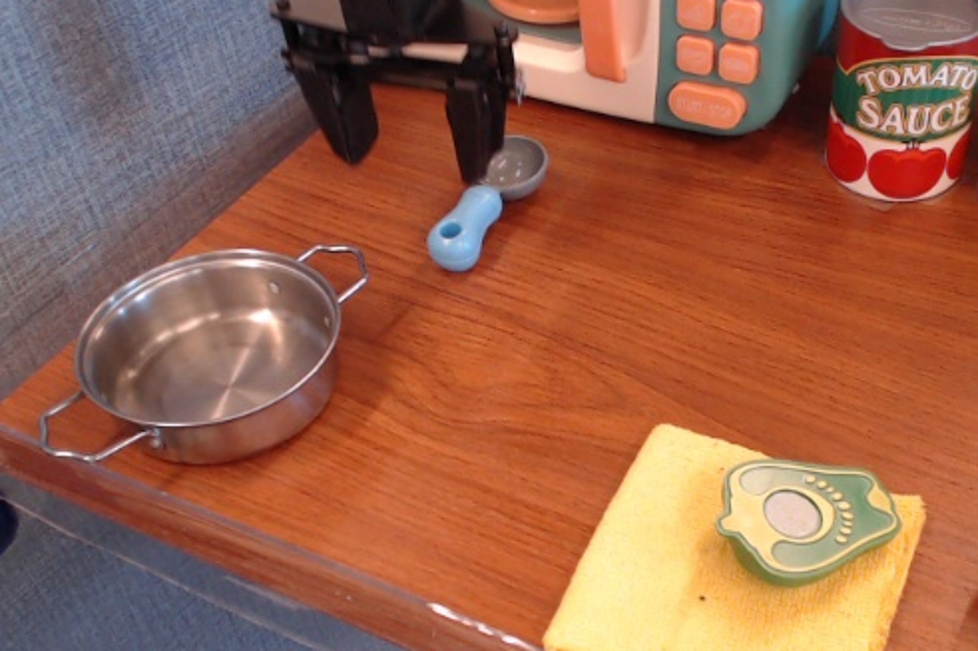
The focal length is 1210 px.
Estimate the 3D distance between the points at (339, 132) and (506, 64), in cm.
8.4
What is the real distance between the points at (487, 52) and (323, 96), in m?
0.072
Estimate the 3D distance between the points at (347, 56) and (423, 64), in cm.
3.3
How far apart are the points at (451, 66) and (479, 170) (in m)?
0.042
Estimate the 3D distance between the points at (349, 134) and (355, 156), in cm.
1.1
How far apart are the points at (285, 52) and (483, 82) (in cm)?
8.9
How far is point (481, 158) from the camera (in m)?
0.491
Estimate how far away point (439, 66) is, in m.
0.479
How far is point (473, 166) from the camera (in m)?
0.496
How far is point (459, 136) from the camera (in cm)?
48.5
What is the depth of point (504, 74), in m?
0.470
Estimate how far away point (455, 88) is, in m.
0.468
